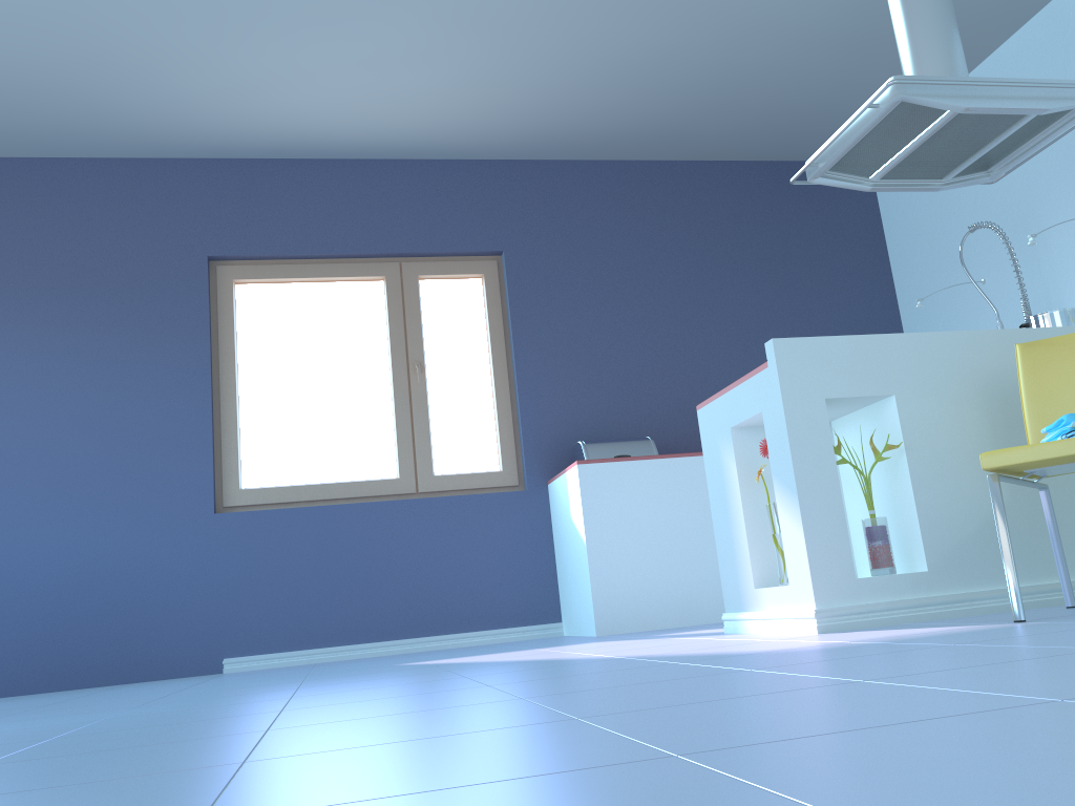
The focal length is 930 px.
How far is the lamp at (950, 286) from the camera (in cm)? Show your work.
Edges: (916, 304), (985, 278)
Real size ~ 35.7 cm
Size in pixels = sqrt((985 - 916)**2 + (304 - 278)**2) = 74 px
Distance = focal length * real size / size in pixels = 930 * 35.7 / 74 = 448.7 cm
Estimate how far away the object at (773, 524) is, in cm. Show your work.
Edges: (760, 466), (785, 584)
Real size ~ 36.1 cm
Size in pixels = sqrt((785 - 760)**2 + (584 - 466)**2) = 121 px
Distance = focal length * real size / size in pixels = 930 * 36.1 / 121 = 277.5 cm
